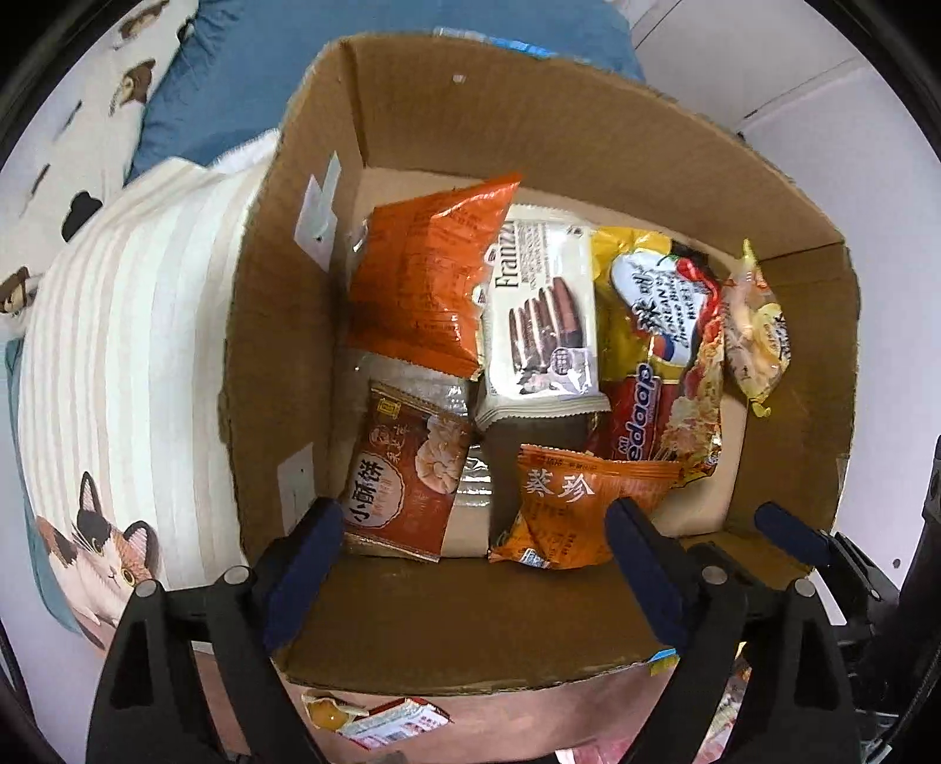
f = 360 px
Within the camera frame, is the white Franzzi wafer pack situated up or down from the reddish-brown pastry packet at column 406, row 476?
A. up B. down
A. up
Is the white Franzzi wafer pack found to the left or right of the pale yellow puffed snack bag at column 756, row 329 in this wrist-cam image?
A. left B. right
A. left
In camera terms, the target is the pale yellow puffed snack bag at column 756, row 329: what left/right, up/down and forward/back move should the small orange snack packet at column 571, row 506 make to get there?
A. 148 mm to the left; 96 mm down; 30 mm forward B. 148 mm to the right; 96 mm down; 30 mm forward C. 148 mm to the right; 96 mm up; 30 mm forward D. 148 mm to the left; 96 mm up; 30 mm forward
C. 148 mm to the right; 96 mm up; 30 mm forward
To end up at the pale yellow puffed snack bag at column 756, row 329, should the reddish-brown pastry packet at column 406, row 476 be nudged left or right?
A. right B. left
A. right
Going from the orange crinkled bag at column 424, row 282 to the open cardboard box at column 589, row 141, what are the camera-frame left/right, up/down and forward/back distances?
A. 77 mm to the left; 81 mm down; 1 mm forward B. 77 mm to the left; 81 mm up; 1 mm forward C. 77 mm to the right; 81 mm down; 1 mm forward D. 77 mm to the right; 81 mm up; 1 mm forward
D. 77 mm to the right; 81 mm up; 1 mm forward
